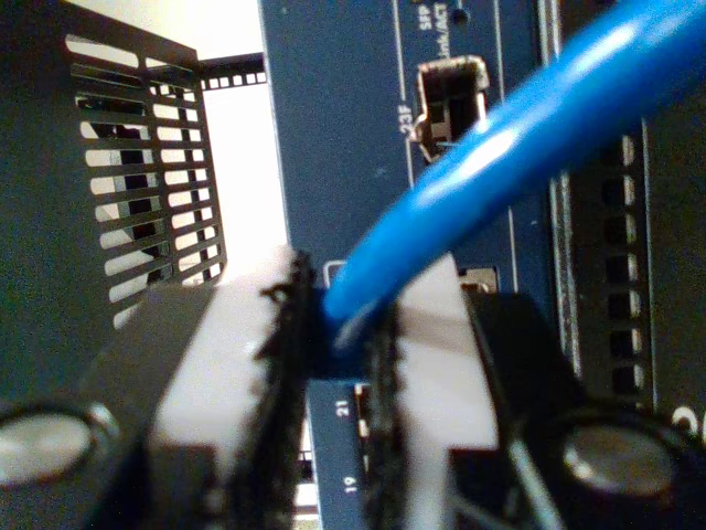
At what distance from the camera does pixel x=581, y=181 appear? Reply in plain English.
About 4.0 inches from the camera.
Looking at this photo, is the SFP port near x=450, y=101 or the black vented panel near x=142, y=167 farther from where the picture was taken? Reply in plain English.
Looks like the black vented panel.
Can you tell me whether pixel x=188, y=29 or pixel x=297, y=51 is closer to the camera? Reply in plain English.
The nearer one is pixel x=297, y=51.
